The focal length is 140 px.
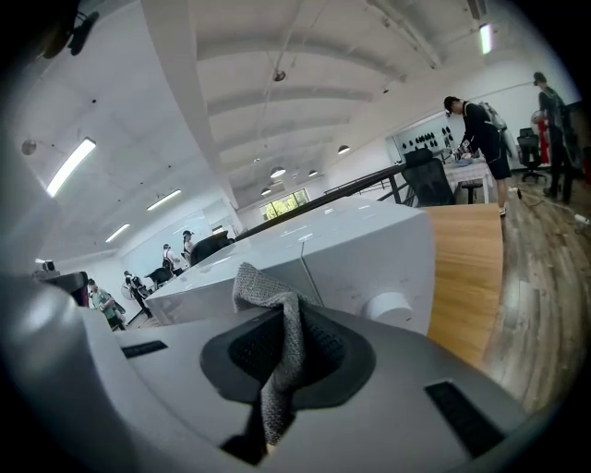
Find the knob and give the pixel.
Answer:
(389, 309)

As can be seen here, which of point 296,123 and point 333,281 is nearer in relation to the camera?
point 333,281

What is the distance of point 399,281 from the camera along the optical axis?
0.302 ft

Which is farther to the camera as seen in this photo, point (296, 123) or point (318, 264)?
point (296, 123)

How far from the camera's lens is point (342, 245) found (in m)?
0.106

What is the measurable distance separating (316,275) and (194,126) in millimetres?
1709

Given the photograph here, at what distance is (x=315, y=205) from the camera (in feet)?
3.185

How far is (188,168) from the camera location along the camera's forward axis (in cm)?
364.7

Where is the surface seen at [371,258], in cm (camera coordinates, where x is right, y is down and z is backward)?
(5.8, 1.7, -9.7)

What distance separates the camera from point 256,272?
11.0 centimetres

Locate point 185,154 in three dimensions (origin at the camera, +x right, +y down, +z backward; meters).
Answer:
(-3.155, -2.341, -3.079)

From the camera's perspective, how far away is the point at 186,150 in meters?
2.941

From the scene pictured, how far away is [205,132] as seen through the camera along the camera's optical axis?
3.777ft

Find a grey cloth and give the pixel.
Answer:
(270,299)

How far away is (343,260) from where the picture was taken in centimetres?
10.2

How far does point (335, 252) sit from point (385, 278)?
45mm

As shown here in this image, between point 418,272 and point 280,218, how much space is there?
0.864m

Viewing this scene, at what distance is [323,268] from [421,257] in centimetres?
7.8
